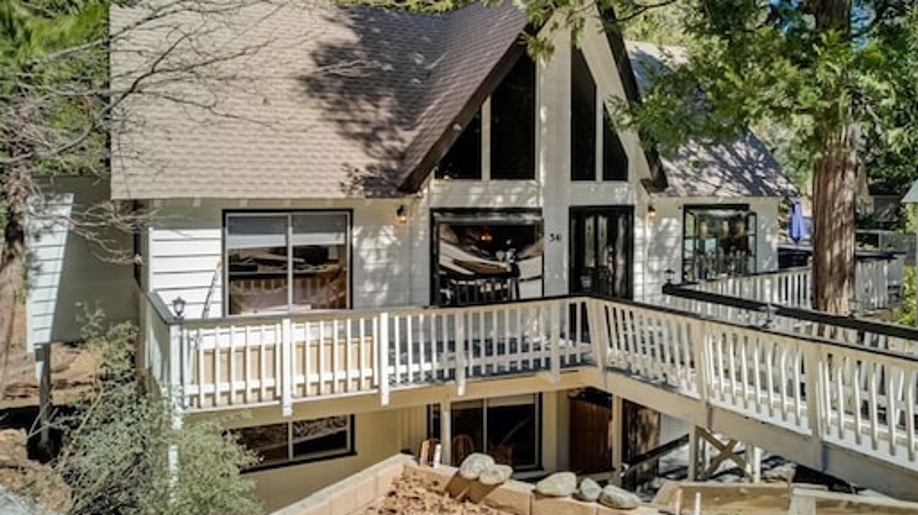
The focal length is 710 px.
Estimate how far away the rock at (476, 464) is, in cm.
518.0
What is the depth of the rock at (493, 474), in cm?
507.4
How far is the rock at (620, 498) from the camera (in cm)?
462.5
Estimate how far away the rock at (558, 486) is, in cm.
486.3
